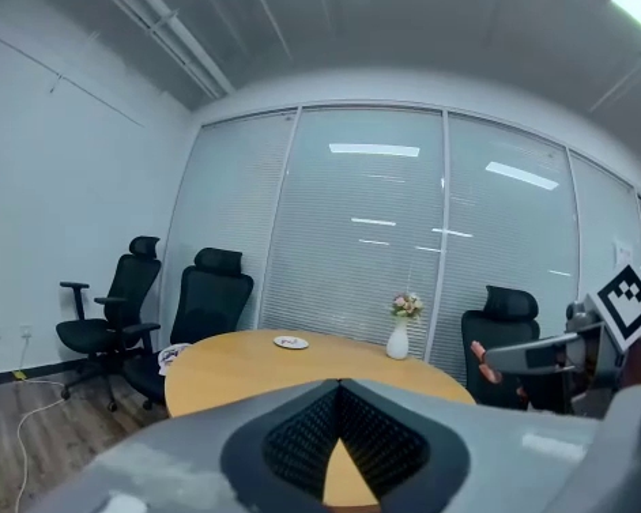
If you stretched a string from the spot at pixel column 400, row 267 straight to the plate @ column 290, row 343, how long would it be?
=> Approx. 741 mm.
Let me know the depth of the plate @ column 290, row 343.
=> Approx. 855 mm.
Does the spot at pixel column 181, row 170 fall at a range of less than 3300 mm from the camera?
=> Yes.
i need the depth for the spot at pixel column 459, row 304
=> Approx. 1022 mm.
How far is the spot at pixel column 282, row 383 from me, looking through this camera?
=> Approx. 520 mm.
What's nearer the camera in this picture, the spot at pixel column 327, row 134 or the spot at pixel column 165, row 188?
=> The spot at pixel column 327, row 134.
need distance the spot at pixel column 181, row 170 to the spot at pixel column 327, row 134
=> Approx. 1443 mm.
